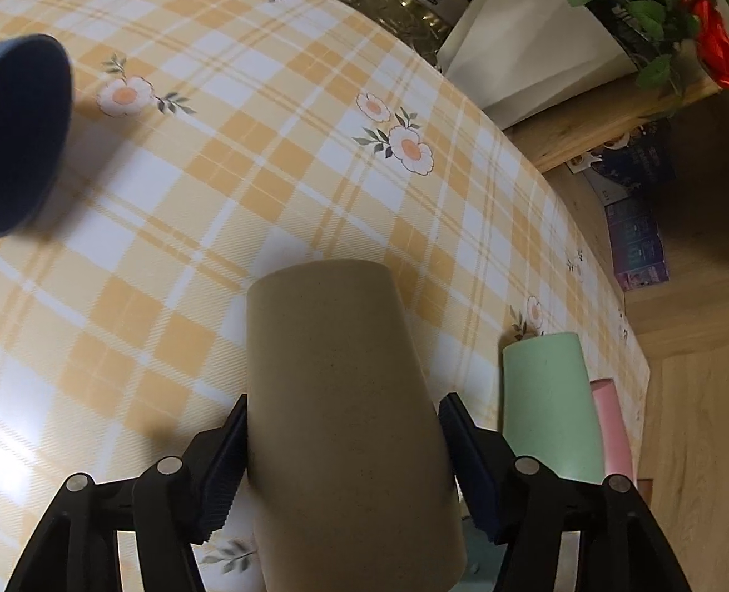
[INFO] pixel [263, 586] depth value: 10.3 cm.
[INFO] distance camera to the beige cup at [345, 441]: 8.0 cm.
[INFO] distance camera to pixel [470, 140]: 26.5 cm.
